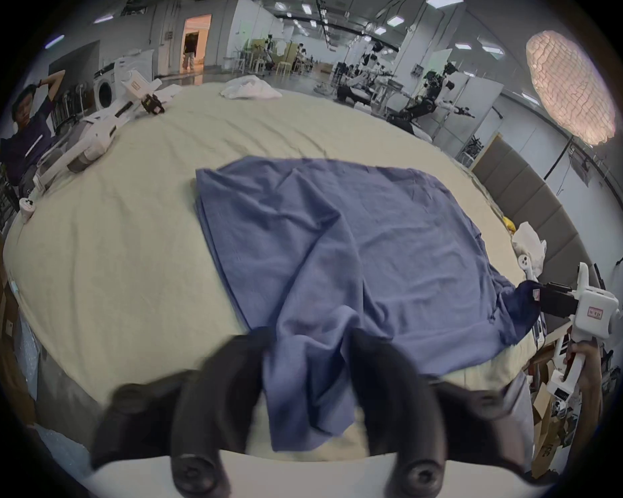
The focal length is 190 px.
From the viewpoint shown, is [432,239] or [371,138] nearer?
[432,239]

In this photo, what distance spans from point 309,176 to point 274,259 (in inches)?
6.32

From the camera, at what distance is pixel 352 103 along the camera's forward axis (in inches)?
115.10

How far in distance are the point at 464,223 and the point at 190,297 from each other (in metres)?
0.531

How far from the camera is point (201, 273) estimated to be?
0.537 feet

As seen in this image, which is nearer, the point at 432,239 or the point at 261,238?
the point at 261,238

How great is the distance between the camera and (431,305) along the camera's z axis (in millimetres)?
215

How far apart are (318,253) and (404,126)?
2.715m

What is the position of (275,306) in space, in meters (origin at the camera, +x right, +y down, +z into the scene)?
(-0.033, 0.052, 0.165)

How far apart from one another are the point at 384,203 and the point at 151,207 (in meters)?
0.359

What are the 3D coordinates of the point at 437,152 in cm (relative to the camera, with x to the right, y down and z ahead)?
(70.8, -54.5, 81.6)

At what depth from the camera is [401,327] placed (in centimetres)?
18.5

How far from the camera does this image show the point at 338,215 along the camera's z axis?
0.778ft

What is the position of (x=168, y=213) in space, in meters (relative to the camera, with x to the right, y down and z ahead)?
(-0.176, -0.044, 0.187)

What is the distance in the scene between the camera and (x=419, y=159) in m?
0.563

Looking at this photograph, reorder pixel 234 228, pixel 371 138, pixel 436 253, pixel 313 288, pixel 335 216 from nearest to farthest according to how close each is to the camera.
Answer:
1. pixel 313 288
2. pixel 234 228
3. pixel 335 216
4. pixel 436 253
5. pixel 371 138

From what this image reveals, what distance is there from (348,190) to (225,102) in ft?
1.764

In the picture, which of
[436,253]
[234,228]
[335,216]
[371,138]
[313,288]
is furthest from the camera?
[371,138]

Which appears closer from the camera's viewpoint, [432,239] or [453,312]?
[453,312]

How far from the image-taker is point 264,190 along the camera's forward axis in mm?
239

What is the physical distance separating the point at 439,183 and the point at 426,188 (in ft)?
0.307

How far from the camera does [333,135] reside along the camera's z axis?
431 mm

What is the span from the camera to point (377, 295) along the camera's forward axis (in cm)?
20.1
